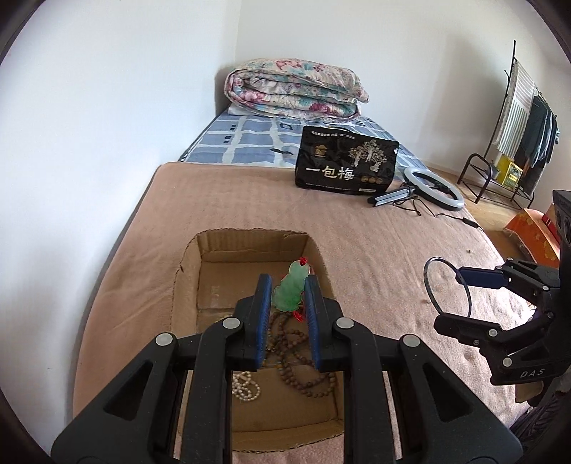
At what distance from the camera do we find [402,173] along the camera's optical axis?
693 mm

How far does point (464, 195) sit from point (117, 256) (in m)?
2.198

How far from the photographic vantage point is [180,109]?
0.550m

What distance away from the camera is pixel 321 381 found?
0.667ft

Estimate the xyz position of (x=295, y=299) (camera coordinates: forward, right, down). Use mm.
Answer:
(120, 5, 42)

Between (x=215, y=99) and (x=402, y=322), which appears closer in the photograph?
(x=402, y=322)

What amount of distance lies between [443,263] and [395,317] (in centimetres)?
20.1

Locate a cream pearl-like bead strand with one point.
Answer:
(246, 386)

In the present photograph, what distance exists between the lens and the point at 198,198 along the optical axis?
42.8cm

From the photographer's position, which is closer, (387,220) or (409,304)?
(409,304)

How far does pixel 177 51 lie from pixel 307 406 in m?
0.791

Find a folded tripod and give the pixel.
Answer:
(394, 196)

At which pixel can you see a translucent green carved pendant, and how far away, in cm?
(291, 291), 12.0 cm

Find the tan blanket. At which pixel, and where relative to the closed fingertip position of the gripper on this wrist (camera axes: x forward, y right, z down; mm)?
(357, 250), offset (252, 128, 10)

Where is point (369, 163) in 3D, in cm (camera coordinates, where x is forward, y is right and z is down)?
(47.3, 19.2, -14.3)

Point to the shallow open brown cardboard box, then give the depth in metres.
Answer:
(250, 240), 0.304 metres

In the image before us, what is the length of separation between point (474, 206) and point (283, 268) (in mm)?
1870

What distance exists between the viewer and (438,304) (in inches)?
11.85

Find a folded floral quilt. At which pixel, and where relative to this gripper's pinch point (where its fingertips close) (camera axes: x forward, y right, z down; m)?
(293, 87), offset (0.803, 0.033, -0.710)

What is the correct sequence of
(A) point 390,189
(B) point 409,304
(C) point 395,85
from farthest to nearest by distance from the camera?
1. (C) point 395,85
2. (A) point 390,189
3. (B) point 409,304

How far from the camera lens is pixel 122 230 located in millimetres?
341

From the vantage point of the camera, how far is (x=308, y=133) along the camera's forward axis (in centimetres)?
43.3

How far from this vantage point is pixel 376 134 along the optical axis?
109.7 cm
